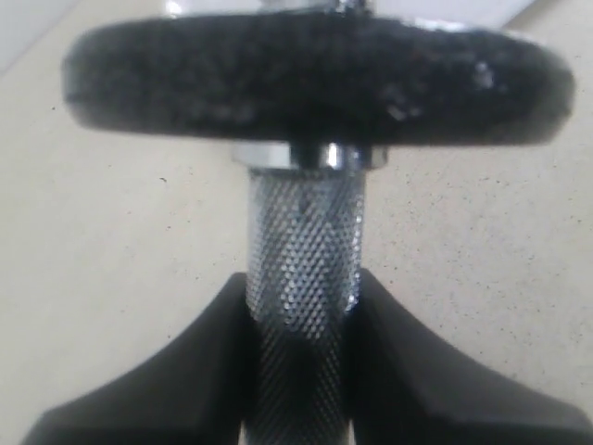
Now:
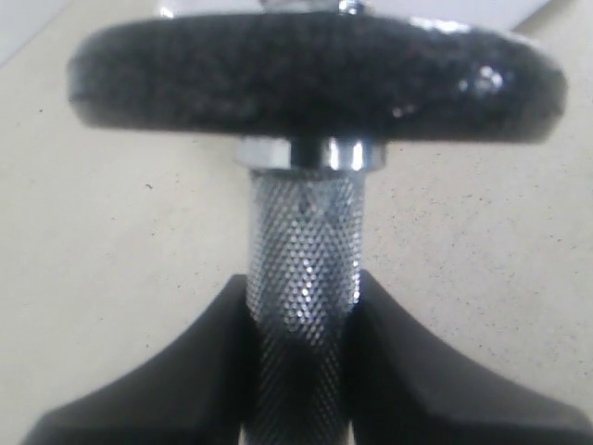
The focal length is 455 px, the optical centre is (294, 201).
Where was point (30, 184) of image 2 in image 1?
[45, 182]
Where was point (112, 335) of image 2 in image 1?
[133, 327]
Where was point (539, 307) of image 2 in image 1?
[561, 288]
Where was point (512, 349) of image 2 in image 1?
[534, 332]
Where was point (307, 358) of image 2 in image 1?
moved
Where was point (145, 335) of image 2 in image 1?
[165, 326]
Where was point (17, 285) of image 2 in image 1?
[37, 281]
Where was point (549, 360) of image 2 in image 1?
[572, 341]
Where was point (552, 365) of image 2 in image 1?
[575, 346]
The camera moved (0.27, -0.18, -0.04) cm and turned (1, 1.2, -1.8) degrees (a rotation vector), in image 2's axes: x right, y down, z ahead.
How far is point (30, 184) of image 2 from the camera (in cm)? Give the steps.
Same point in image 1: (45, 182)
Lens distortion: small
Corrected for the turn = (45, 182) rotated by (-1, -1.2, 1.8) degrees = (33, 182)
Shift in x = 33 − 30 = 3 px, too small to triangulate
Estimated depth ≈ 30.2 cm
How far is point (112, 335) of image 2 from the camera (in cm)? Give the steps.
Same point in image 1: (133, 327)
Lens distortion: small
Corrected for the turn = (133, 327) rotated by (-1, -1.2, 1.8) degrees = (117, 331)
Shift in x = 117 − 112 = 5 px, too small to triangulate
Estimated depth ≈ 24.1 cm
